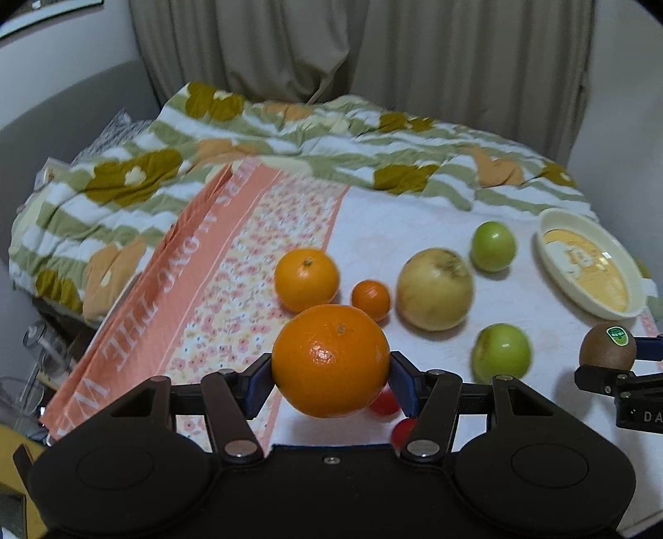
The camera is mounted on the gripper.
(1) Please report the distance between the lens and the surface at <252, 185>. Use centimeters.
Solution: 43.1 cm
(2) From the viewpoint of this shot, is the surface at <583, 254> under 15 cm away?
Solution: no
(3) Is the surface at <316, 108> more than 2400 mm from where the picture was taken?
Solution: no
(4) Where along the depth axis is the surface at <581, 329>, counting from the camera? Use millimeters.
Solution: 263 mm
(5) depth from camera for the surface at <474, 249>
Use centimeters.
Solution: 30.7 cm
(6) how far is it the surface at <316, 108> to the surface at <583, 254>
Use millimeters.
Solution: 1124 mm
